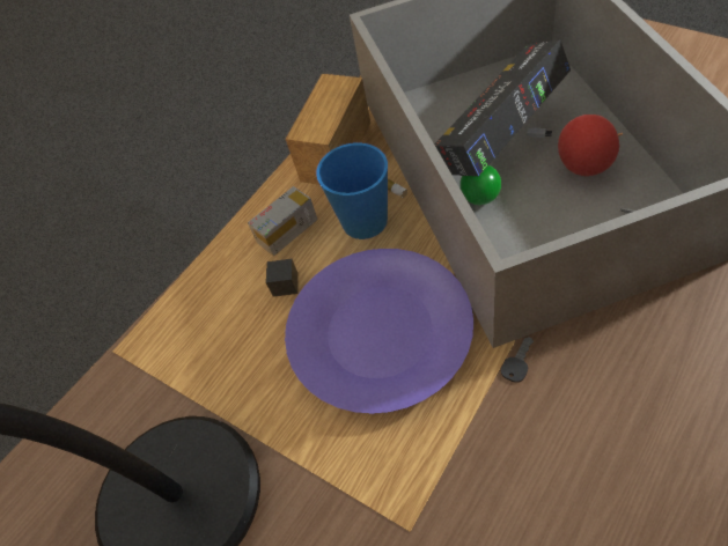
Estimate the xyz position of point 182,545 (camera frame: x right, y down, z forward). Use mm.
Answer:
(-141, 213, 489)

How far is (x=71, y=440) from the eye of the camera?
1.225ft

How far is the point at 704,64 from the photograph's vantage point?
0.736 m

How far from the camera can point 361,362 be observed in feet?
1.874

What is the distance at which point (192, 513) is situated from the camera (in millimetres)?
503

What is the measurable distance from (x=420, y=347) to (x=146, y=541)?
276mm

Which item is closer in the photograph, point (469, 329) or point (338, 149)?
point (469, 329)

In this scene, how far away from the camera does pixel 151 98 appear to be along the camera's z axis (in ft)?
7.758

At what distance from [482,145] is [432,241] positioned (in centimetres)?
10.9

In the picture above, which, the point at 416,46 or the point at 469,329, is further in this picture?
the point at 416,46

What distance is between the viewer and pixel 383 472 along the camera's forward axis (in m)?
0.513

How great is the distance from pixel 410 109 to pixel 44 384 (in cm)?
149.9

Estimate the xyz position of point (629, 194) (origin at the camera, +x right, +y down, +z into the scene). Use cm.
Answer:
(27.5, -8.1, 63.5)

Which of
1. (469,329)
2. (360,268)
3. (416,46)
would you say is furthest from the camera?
(416,46)

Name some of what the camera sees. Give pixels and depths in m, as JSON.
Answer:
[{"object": "ball", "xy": [482, 186], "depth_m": 0.626}, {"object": "block", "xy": [281, 278], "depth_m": 0.615}, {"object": "plate", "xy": [379, 331], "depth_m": 0.587}]

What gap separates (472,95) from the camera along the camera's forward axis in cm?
76.0

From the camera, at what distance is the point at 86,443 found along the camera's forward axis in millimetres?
388

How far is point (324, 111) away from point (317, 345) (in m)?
0.265
